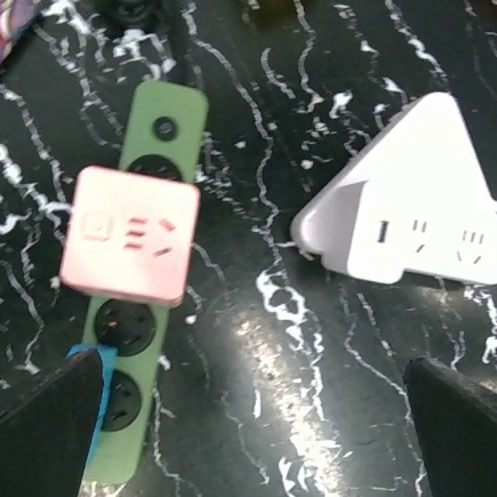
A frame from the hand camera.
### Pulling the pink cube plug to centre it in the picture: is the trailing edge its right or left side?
Left.

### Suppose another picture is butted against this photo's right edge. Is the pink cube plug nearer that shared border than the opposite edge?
No.

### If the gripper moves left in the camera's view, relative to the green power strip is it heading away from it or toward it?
Toward it.

